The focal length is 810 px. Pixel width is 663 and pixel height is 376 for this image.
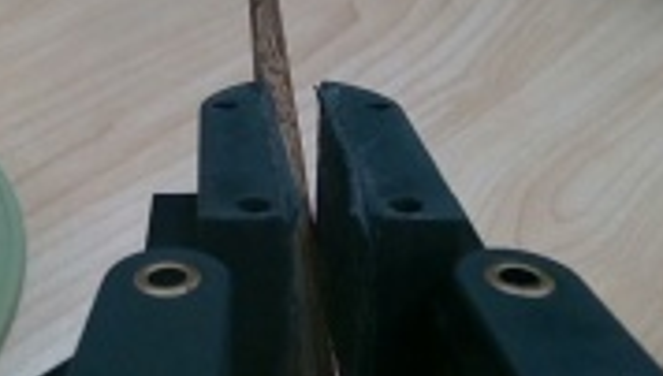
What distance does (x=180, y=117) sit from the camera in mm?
283

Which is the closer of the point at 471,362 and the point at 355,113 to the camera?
the point at 471,362

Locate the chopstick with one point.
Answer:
(270, 16)

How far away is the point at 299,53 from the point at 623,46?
14.4 centimetres

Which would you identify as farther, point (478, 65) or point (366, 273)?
point (478, 65)

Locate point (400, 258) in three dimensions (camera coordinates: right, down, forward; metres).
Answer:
(0.006, 0.007, 0.079)

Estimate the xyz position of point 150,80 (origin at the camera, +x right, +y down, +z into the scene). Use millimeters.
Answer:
(-68, -40, 296)

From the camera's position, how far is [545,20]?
37.0 cm

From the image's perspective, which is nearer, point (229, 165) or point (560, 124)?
point (229, 165)

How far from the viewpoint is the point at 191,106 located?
0.946ft

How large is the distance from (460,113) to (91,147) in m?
0.136

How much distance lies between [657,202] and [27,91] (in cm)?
22.1

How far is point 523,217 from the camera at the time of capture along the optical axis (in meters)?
0.274

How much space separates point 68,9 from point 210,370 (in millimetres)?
292

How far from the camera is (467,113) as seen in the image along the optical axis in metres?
0.311

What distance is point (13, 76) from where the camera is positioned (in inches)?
11.17

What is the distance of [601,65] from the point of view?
1.147ft

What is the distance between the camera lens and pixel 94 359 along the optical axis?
61mm
